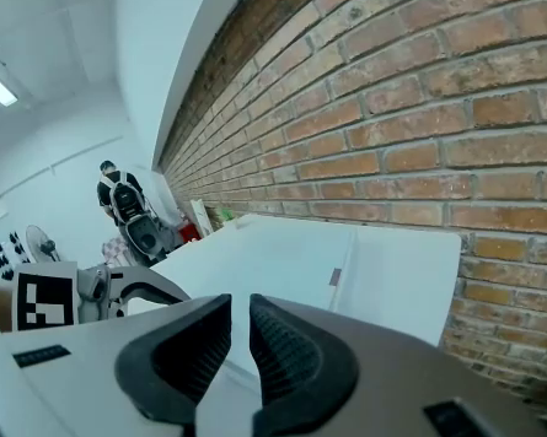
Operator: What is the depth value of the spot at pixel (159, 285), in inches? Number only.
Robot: 7.6
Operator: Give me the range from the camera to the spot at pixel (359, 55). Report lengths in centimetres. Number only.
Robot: 27.4
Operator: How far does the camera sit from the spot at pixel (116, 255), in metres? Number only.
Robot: 1.819
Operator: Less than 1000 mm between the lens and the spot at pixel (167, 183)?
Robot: No
